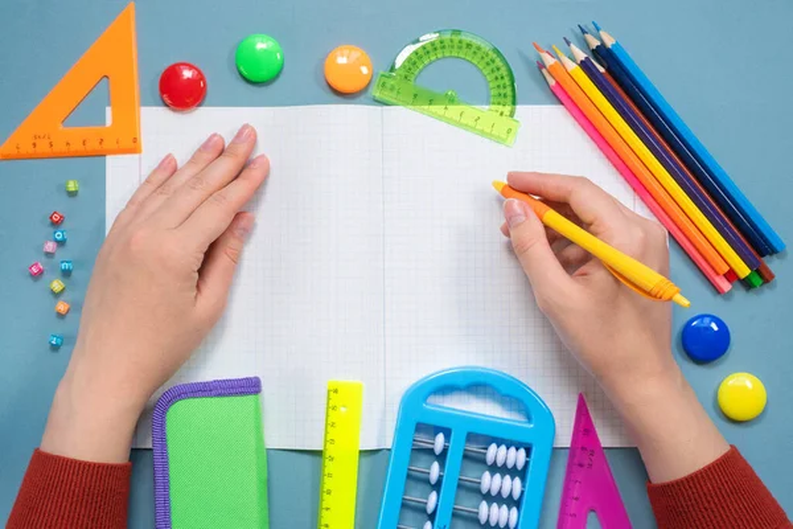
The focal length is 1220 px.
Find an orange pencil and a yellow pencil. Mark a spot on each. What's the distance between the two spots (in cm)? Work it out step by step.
Orange pencil: at (632, 162), depth ≈ 70.7 cm
Yellow pencil: at (654, 165), depth ≈ 70.6 cm
Offset across the image ≈ 1.3 cm
Depth offset = 70.7 − 70.6 = 0.1 cm
Distance = √(offset across the image² + depth offset²) = √(1.3² + 0.1²) = 1.3 cm
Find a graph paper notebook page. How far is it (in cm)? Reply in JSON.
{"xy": [379, 261], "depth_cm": 71.0}
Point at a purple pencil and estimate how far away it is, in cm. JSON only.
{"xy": [665, 158], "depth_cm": 70.6}
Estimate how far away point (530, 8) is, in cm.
72.4
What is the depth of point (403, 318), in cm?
71.0
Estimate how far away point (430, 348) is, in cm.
71.0
